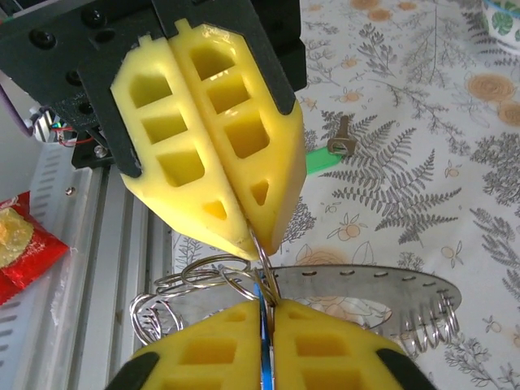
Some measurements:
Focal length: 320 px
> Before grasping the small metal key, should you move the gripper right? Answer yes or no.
Yes.
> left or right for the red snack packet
Left.
